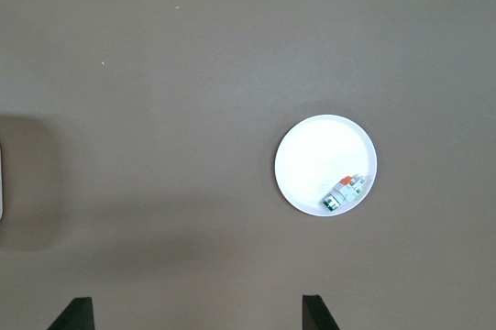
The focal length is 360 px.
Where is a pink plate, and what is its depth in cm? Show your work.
Position in the image: (315, 158)
Edge pixels: (274, 165), (377, 165)
Apparent span = 377 − 274 = 103 px
Physical span ≈ 18.5 cm
Depth = focal length × physical span / apparent span = 360 × 18.5 / 103 = 64.7 cm
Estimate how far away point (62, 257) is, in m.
0.68
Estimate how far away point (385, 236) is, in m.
0.67
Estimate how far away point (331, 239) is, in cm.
67.3
